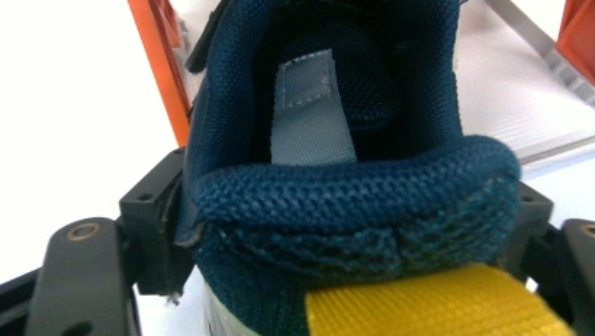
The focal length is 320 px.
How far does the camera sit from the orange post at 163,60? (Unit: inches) I'd say 4.7 inches.
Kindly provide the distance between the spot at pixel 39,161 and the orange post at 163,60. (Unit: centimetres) I'd say 10.9 centimetres.
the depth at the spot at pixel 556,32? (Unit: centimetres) It's roughly 22.3 centimetres from the lens.
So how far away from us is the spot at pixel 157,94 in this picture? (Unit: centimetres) Its depth is about 19.3 centimetres.
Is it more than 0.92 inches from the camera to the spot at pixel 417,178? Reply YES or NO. YES
